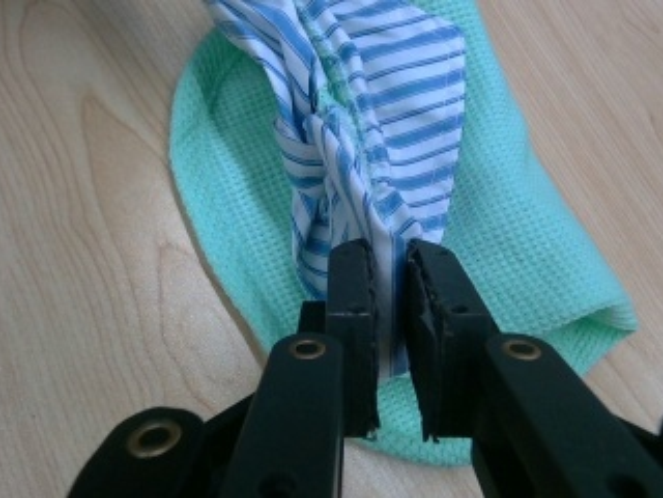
Estimate the camera's range to the fabric @ <388, 258>. Give it in centimeters. Return JSON.

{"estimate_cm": 9.1}

Along the viewing direction, how far away is the spot at pixel <154, 314>? Give it in centimeters. Return JSON.

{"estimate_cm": 12.7}

Would you say the spot at pixel <635, 310> is behind the spot at pixel <508, 187>, depth-wise, from the camera's view? Return JSON.

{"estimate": true}

